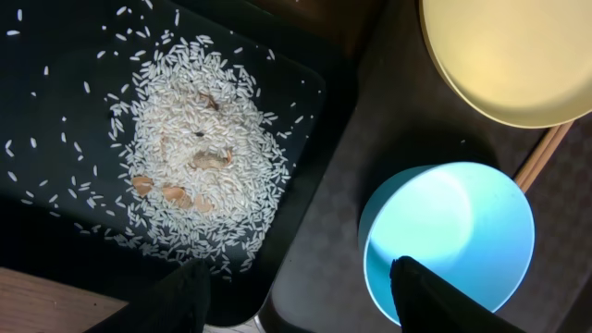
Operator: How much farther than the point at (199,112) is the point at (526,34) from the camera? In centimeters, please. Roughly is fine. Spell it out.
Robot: Three centimetres
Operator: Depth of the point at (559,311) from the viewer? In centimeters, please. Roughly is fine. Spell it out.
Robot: Twenty-eight centimetres
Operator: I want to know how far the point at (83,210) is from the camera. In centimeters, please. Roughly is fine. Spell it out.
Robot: Twenty centimetres
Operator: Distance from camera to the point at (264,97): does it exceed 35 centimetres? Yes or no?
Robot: No
